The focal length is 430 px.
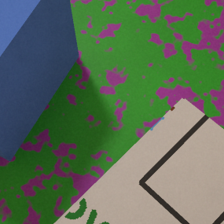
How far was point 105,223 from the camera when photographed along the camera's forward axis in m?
0.126

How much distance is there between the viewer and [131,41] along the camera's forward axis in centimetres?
17.0

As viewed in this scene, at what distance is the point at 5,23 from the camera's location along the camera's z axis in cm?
11.6

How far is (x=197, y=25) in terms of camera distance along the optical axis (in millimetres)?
172

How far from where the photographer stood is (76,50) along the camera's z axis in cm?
16.2

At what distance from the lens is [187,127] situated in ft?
0.450
